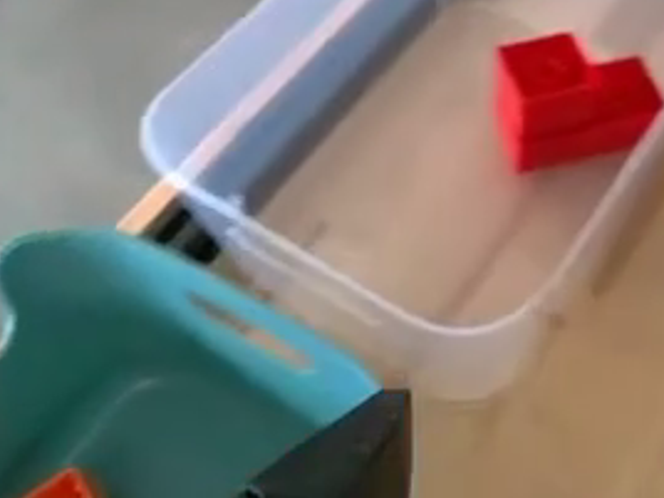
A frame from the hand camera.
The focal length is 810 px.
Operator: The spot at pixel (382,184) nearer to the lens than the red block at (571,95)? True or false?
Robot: False
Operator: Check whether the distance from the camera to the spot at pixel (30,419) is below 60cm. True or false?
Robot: True
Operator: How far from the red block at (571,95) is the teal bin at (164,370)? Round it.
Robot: 18cm
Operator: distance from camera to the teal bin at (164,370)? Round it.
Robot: 30cm
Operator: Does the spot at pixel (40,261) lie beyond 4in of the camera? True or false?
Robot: True
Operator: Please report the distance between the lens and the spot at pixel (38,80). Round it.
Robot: 162cm
